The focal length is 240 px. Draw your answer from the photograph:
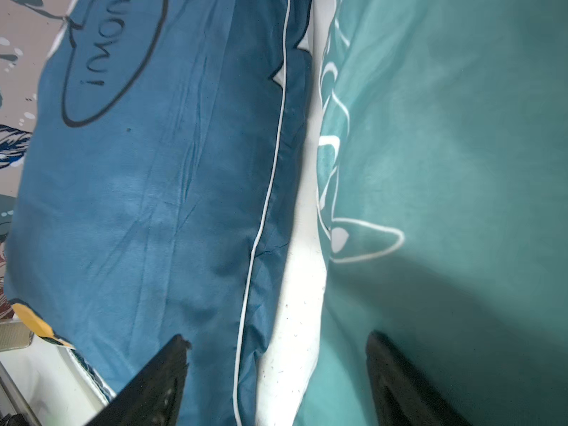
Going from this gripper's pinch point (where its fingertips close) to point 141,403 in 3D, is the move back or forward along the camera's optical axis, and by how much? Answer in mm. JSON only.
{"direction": "back", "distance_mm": 32}

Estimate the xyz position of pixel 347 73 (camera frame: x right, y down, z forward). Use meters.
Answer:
(0.033, -0.068, 0.126)

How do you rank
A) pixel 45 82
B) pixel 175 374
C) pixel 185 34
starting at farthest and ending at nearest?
pixel 45 82, pixel 185 34, pixel 175 374

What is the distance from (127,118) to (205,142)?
6.3cm

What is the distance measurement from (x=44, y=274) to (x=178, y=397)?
175 millimetres

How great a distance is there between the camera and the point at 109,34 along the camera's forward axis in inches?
8.35

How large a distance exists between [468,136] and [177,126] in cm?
18.2

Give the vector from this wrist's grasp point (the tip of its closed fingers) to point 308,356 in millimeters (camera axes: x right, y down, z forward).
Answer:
(24, 70, 120)

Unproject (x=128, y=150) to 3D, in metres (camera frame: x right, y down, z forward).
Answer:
(-0.119, -0.044, 0.178)

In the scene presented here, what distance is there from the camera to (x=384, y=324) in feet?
0.29

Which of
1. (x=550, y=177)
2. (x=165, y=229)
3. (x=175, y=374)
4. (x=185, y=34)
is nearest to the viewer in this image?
(x=550, y=177)

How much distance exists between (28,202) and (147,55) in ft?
0.51

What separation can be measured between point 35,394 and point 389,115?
1.929 ft

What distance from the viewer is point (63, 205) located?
18.1 centimetres

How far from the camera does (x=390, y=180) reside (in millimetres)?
95

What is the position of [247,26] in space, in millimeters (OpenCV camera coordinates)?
(-34, -160, 218)

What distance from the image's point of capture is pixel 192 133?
186 millimetres

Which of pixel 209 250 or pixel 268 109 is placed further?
pixel 268 109

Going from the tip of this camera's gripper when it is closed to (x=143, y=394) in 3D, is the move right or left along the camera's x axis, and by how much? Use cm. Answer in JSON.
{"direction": "left", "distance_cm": 3.7}

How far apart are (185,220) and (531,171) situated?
0.18m

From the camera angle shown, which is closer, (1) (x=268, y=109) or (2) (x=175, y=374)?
(2) (x=175, y=374)

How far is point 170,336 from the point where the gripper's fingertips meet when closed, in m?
0.11

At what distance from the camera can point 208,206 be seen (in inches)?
7.36

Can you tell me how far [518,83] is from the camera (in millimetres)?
69

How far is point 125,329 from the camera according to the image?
0.16 metres

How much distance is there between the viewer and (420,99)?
9.0 cm

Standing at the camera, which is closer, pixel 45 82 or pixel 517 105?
pixel 517 105
